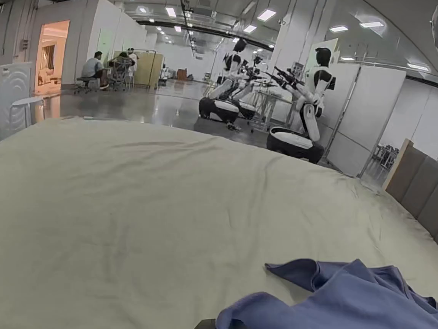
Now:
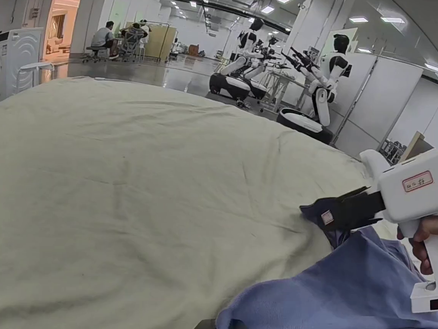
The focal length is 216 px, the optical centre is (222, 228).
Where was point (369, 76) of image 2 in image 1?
[355, 84]
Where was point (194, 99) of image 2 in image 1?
[181, 134]
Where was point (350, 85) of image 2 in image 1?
[337, 96]
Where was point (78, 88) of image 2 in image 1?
[68, 131]
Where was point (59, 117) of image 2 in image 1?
[49, 168]
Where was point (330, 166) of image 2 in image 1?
[319, 191]
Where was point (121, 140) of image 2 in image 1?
[109, 193]
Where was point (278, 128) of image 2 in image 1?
[265, 156]
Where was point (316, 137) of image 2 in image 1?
[307, 156]
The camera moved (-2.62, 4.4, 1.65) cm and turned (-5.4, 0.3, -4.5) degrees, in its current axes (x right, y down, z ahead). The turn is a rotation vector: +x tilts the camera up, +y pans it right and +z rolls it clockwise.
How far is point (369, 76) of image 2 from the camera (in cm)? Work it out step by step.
Same point in image 1: (355, 84)
Lens distortion: too large to triangulate
Depth ~ 229.5 cm
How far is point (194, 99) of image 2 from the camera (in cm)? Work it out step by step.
Same point in image 1: (181, 134)
Lens distortion: too large to triangulate
Depth ~ 75.5 cm
